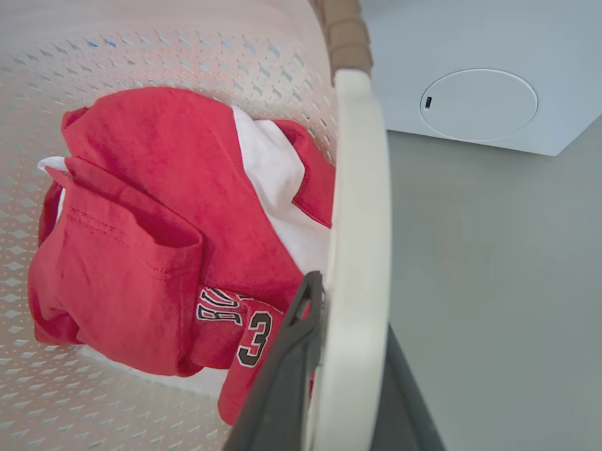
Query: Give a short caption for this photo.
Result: Red and white clothing in a laundry basket
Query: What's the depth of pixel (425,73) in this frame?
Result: 27.7 centimetres
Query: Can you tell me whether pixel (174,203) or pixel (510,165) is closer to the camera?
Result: pixel (174,203)
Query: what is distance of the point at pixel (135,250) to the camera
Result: 16.7 centimetres
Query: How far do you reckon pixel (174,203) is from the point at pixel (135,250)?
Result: 3.2 centimetres
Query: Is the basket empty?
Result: No, there is red and white fabric in it.
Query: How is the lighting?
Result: Bright and fairly even
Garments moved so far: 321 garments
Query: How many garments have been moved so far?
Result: So far, 321 garments have been moved.
